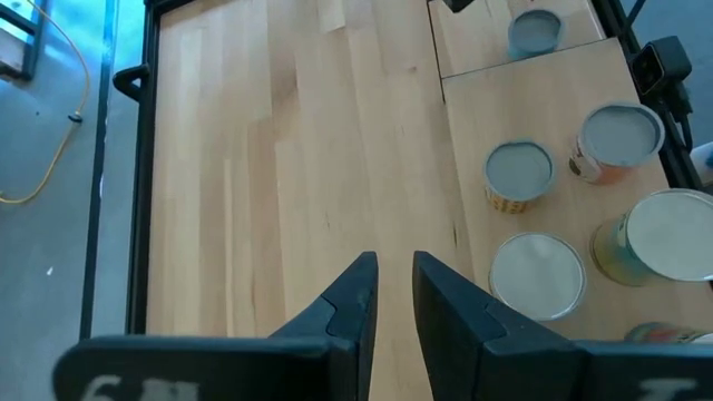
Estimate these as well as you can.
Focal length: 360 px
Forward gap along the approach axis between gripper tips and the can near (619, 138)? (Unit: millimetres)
~218 millimetres
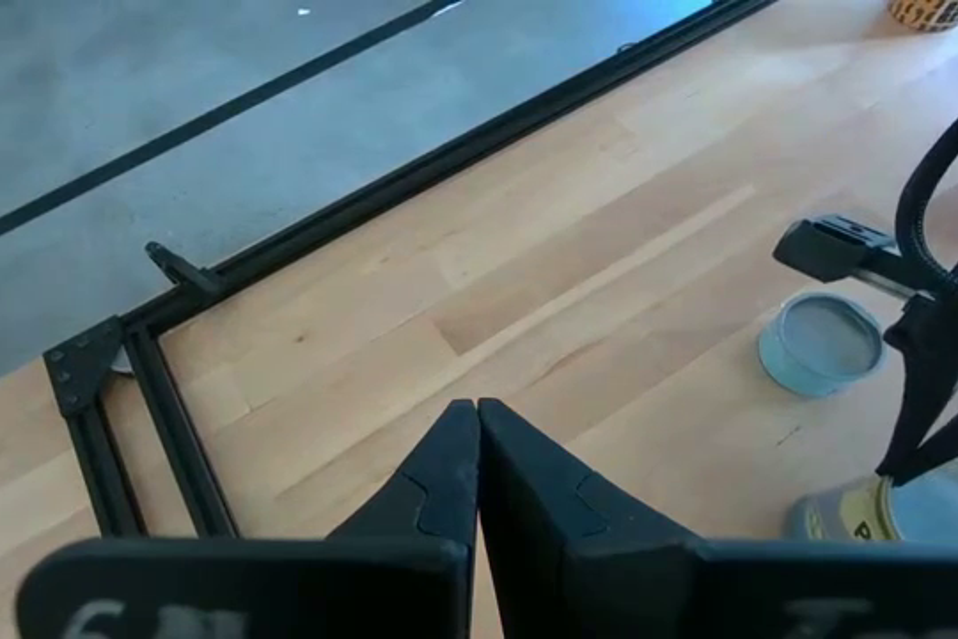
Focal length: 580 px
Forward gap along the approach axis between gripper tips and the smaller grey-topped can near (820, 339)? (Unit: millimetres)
~260 millimetres
